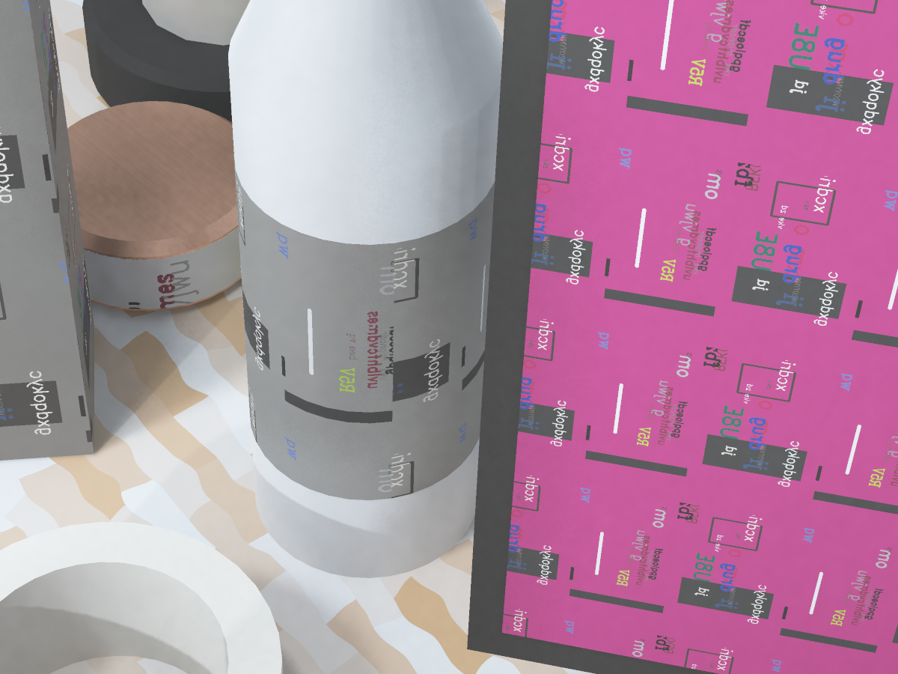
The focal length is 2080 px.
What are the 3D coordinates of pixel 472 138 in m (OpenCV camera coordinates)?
(0.006, -0.053, 0.560)

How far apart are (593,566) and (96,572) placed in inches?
7.04

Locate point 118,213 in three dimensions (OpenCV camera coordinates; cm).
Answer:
(-11.8, -4.4, 74.3)

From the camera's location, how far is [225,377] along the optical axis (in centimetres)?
73.7

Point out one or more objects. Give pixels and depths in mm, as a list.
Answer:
- can (156, 204): 747 mm

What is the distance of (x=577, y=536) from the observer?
506mm

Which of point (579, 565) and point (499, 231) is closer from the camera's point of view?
point (499, 231)

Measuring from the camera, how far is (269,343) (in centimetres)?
61.6

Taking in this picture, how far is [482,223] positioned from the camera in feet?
1.936

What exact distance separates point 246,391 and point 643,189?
0.333 m

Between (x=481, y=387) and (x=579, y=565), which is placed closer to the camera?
(x=579, y=565)

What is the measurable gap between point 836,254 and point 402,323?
0.193 meters

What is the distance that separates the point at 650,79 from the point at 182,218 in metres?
0.365

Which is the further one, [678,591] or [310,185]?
[310,185]

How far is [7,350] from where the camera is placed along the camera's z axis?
66.9cm

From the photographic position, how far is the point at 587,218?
1.416 feet

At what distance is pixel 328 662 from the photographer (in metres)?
0.654

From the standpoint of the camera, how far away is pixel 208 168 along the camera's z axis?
2.496ft
